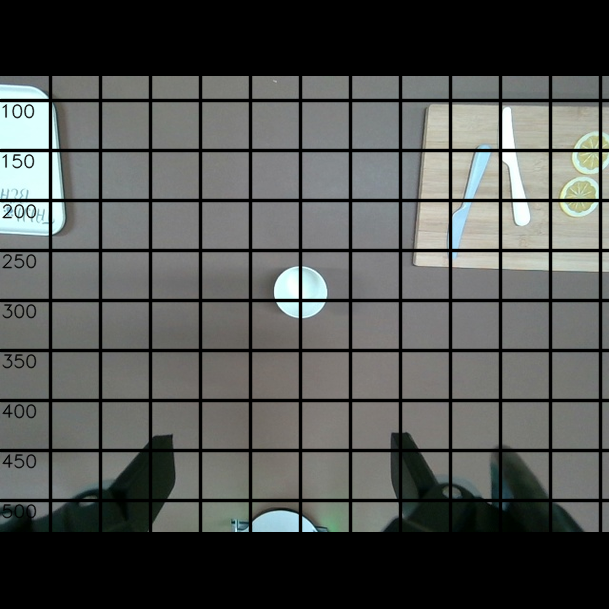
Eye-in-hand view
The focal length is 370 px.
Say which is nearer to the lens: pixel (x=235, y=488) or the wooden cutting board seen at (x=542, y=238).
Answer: The wooden cutting board seen at (x=542, y=238).
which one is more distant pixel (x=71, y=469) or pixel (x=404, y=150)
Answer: Pixel (x=71, y=469).
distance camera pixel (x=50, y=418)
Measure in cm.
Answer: 67.9 cm.
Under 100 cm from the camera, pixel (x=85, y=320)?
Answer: Yes.
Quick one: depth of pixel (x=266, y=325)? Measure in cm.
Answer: 63.0 cm.
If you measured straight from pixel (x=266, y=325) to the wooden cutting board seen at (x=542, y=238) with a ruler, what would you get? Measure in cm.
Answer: 46.7 cm.
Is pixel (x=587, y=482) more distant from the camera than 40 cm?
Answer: Yes.
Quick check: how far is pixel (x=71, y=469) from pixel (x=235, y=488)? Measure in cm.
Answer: 32.0 cm.
